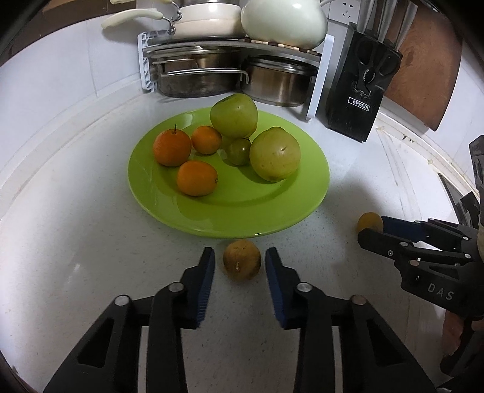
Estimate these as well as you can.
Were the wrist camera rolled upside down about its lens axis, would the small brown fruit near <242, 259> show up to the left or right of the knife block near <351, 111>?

Right

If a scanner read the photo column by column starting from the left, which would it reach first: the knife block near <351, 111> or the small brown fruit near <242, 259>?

The small brown fruit

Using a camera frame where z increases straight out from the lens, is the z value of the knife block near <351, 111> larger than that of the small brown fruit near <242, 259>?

Yes

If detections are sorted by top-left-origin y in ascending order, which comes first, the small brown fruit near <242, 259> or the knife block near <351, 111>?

The knife block

